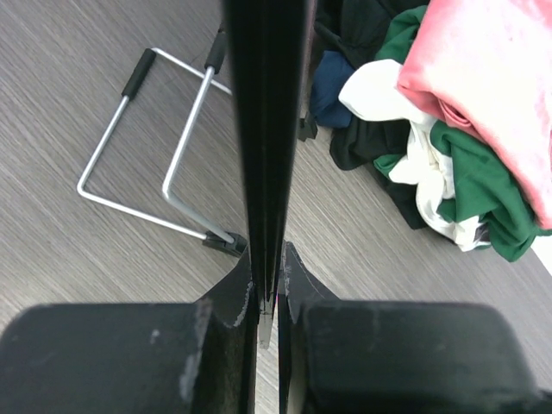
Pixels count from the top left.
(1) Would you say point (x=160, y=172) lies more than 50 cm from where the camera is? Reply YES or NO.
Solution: NO.
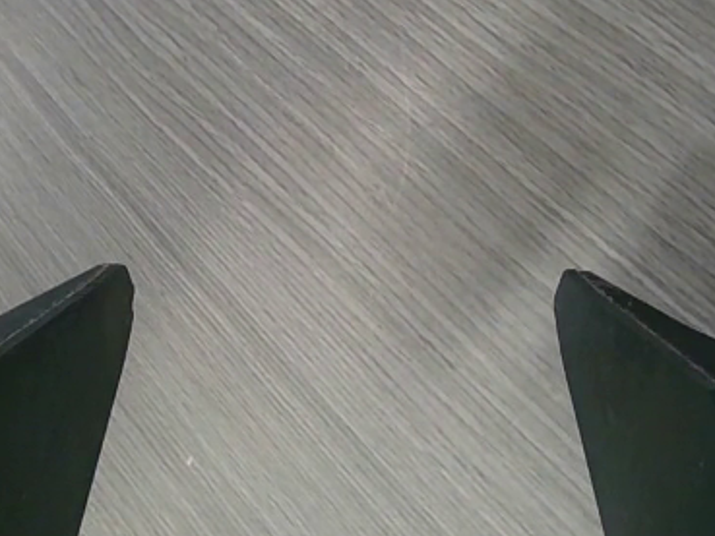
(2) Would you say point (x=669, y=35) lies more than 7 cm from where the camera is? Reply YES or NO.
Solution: YES.
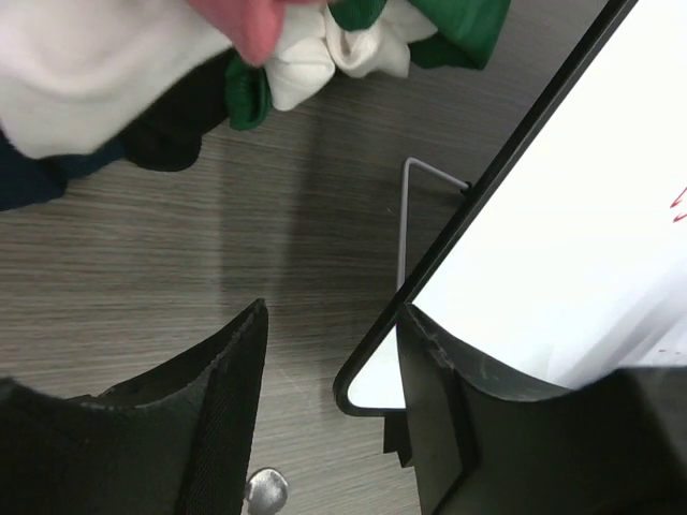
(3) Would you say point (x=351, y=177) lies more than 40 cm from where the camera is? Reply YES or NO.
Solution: NO.
